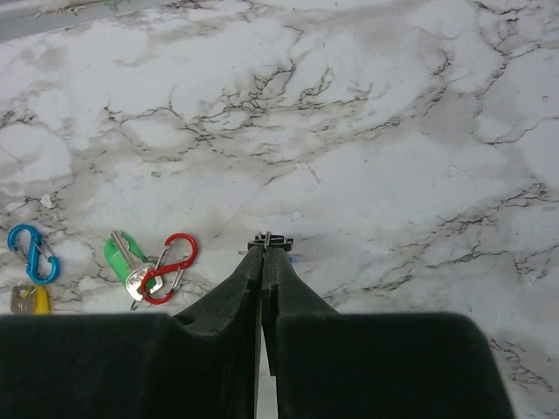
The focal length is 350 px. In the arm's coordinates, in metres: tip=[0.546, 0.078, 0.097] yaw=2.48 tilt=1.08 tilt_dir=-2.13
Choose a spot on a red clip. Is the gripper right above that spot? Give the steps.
Red clip: at (170, 268)
Going straight down, the gripper lands at: (290, 261)
Offset right in the image ≈ -0.080 m
Offset up in the image ≈ -0.004 m
Image right, in the arm's axes = (cos(yaw), sin(yaw)) = (cos(2.48), sin(2.48)) = (-0.789, 0.614)
Image up, in the arm's axes = (-sin(yaw), cos(yaw)) = (-0.614, -0.789)
Move = offset right × image right + offset up × image up = -0.080 × (-0.789, 0.614) + (-0.004) × (-0.614, -0.789) = (0.066, -0.046) m
Target = tip + move = (0.546, 0.078) + (0.066, -0.046) = (0.612, 0.032) m
Distance to move = √(0.066² + (-0.046)²) = 0.080 m
Lined up (within 0.02 m)? 0.080 ≥ 0.02, so no
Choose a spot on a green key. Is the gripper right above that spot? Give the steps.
Green key: at (123, 255)
Going straight down, the gripper lands at: (290, 261)
Offset right in the image ≈ -0.117 m
Offset up in the image ≈ 0.005 m
Image right, in the arm's axes = (cos(yaw), sin(yaw)) = (cos(2.48), sin(2.48)) = (-0.789, 0.614)
Image up, in the arm's axes = (-sin(yaw), cos(yaw)) = (-0.614, -0.789)
Move = offset right × image right + offset up × image up = -0.117 × (-0.789, 0.614) + 0.005 × (-0.614, -0.789) = (0.089, -0.076) m
Target = tip + move = (0.546, 0.078) + (0.089, -0.076) = (0.635, 0.002) m
Distance to move = √(0.089² + (-0.076)²) = 0.117 m
Lined up (within 0.02 m)? 0.117 ≥ 0.02, so no
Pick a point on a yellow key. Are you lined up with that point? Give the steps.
Yellow key: at (31, 301)
Going straight down, the gripper lands at: (290, 261)
Offset right in the image ≈ -0.186 m
Offset up in the image ≈ -0.027 m
Image right, in the arm's axes = (cos(yaw), sin(yaw)) = (cos(2.48), sin(2.48)) = (-0.789, 0.614)
Image up, in the arm's axes = (-sin(yaw), cos(yaw)) = (-0.614, -0.789)
Move = offset right × image right + offset up × image up = -0.186 × (-0.789, 0.614) + (-0.027) × (-0.614, -0.789) = (0.163, -0.093) m
Target = tip + move = (0.546, 0.078) + (0.163, -0.093) = (0.709, -0.015) m
Distance to move = √(0.163² + (-0.093)²) = 0.188 m
Lined up (within 0.02 m)? 0.188 ≥ 0.02, so no
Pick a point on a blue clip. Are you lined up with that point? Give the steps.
Blue clip: at (32, 253)
Going straight down, the gripper lands at: (290, 261)
Offset right in the image ≈ -0.188 m
Offset up in the image ≈ 0.007 m
Image right, in the arm's axes = (cos(yaw), sin(yaw)) = (cos(2.48), sin(2.48)) = (-0.789, 0.614)
Image up, in the arm's axes = (-sin(yaw), cos(yaw)) = (-0.614, -0.789)
Move = offset right × image right + offset up × image up = -0.188 × (-0.789, 0.614) + 0.007 × (-0.614, -0.789) = (0.144, -0.121) m
Target = tip + move = (0.546, 0.078) + (0.144, -0.121) = (0.690, -0.043) m
Distance to move = √(0.144² + (-0.121)²) = 0.188 m
Lined up (within 0.02 m)? 0.188 ≥ 0.02, so no
